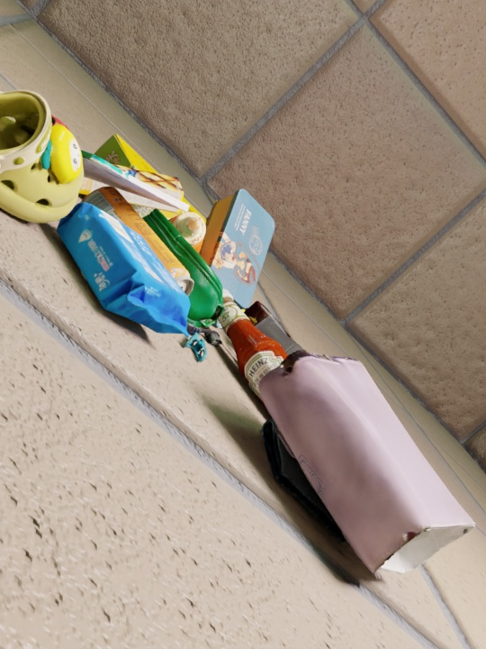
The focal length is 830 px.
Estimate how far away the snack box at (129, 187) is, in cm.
106.5
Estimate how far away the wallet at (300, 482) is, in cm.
80.4
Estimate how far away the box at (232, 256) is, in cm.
116.2
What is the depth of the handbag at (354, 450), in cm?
75.4
